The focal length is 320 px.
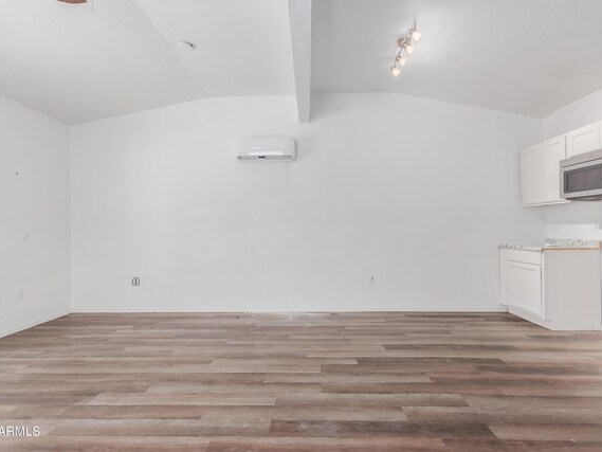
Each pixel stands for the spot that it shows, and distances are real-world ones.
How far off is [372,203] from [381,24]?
82.4 inches

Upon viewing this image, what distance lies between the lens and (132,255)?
4.38 metres

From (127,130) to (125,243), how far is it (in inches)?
60.7

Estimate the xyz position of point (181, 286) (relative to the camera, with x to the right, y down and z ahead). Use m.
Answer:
(-1.61, 0.81, 4.36)

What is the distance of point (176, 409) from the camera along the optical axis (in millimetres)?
2015

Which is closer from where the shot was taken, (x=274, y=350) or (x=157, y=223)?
(x=274, y=350)

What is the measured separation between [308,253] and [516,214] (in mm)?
2758

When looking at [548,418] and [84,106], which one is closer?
[548,418]

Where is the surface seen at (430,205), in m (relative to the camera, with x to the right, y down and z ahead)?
(1.71, -0.27, 4.27)

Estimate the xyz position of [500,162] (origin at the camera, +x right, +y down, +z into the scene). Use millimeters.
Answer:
(2620, -831, 4230)

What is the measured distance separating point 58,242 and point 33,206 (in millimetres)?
576

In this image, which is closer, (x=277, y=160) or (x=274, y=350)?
(x=274, y=350)

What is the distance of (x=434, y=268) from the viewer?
4238mm

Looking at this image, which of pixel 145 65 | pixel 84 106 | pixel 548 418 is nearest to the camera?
pixel 548 418

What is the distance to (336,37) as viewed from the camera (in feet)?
9.88

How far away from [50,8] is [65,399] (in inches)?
109

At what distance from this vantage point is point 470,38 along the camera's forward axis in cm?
287

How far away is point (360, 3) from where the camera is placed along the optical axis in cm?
253

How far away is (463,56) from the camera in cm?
318

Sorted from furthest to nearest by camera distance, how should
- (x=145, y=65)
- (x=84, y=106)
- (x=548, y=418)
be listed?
(x=84, y=106) > (x=145, y=65) > (x=548, y=418)

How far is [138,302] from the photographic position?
436cm

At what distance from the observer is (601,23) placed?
8.10 feet

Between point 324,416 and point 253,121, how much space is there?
3.61 metres
